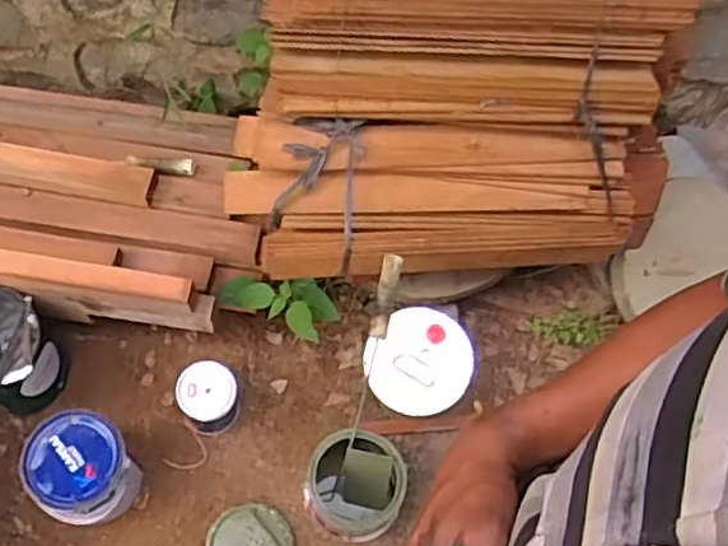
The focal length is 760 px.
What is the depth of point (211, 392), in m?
1.375
